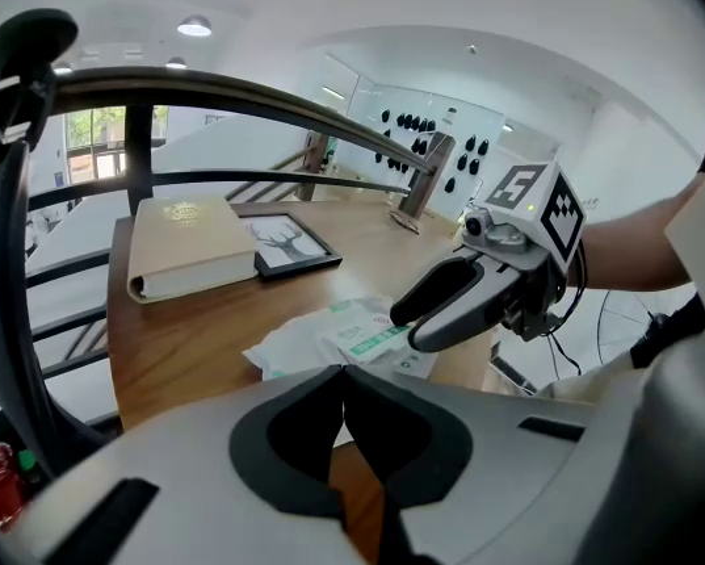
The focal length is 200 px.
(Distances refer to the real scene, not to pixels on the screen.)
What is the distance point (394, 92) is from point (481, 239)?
14.033 feet

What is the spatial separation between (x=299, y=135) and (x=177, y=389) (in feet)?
8.01

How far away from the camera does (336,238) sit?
1.435ft

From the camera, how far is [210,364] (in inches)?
6.17

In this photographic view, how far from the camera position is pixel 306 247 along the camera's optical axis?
35.1cm

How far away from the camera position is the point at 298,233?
38.3cm

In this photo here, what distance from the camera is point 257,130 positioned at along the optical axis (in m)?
1.46

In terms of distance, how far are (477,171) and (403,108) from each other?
170.7 centimetres

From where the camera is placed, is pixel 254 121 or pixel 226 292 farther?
pixel 254 121

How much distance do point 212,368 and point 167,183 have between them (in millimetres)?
449

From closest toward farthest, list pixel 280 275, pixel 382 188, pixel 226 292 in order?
pixel 226 292 < pixel 280 275 < pixel 382 188

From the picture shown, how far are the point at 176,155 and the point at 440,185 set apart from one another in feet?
11.38

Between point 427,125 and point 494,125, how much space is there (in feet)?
3.53

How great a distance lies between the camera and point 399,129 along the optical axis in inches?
115.74

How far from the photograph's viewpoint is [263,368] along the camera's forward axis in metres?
0.15

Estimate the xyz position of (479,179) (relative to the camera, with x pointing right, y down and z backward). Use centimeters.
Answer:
(197.1, -154.5, -255.3)

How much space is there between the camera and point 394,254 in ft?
1.57

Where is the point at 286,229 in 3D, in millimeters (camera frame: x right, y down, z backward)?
(-132, -107, -379)

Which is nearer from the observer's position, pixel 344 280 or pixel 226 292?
pixel 226 292

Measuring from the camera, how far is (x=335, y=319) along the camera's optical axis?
0.21 metres

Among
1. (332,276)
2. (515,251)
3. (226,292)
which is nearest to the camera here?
(515,251)

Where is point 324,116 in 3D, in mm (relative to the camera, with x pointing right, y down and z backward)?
(-76, -492, -476)

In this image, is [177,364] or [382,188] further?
[382,188]
